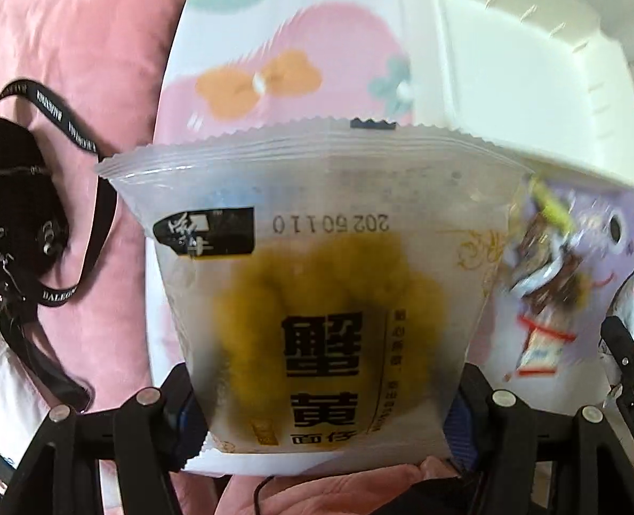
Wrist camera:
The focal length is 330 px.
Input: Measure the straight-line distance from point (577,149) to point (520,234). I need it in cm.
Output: 18.6cm
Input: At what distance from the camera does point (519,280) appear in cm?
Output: 28.4cm
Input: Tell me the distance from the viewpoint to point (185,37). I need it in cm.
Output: 24.7cm
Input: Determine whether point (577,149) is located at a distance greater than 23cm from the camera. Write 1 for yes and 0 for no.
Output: 1
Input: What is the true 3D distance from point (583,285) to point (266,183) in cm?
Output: 40.9cm
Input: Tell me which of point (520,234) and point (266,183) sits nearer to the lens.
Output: point (266,183)
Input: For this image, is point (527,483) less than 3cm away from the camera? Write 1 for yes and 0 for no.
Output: 0
